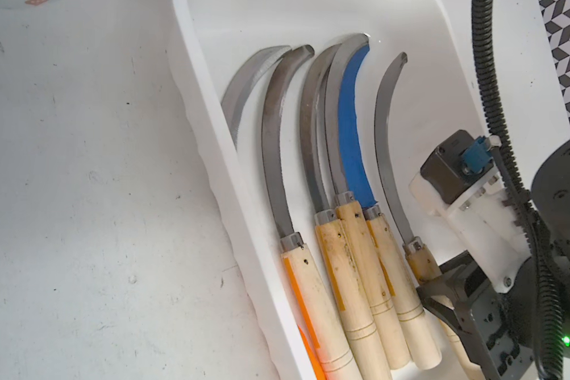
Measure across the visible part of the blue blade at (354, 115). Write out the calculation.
Physical span: about 12.9 cm
Opposite edges: (352, 57), (358, 202)
Span in the image = sqrt((358 - 352)^2 + (202 - 57)^2) = 145 px
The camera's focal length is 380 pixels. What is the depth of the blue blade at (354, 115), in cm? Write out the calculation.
Depth = focal length * physical span / span in the image = 380 * 12.9 / 145 = 33.8 cm
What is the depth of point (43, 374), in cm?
19.3
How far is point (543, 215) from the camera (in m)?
0.160
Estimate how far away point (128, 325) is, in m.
0.220
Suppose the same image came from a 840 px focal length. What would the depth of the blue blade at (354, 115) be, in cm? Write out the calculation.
Depth = focal length * physical span / span in the image = 840 * 12.9 / 145 = 74.7 cm
